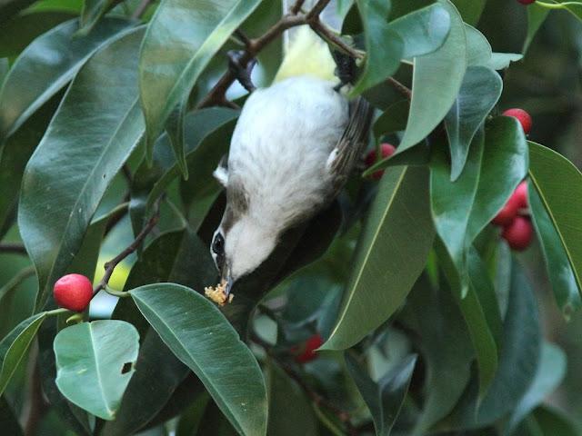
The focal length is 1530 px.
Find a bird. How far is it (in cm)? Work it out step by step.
Location: (283, 165)
Opposite edges: (221, 282), (339, 74)
Apparent size = √((339 - 221)² + (282 - 74)²) = 239 px
Real size ≈ 10.7 cm
Distance from the camera = focal length · real size / apparent size = 1530 · 10.7 / 239 = 68.5 cm
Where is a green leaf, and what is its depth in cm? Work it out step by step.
Location: (86, 155)
Opposite edges: (37, 305), (135, 30)
Apparent size = √((135 - 37)² + (305 - 30)²) = 292 px
Real size ≈ 11.5 cm
Distance from the camera = focal length · real size / apparent size = 1530 · 11.5 / 292 = 60.3 cm
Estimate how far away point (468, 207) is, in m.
0.527
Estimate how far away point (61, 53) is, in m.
0.676
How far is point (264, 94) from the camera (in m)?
0.708
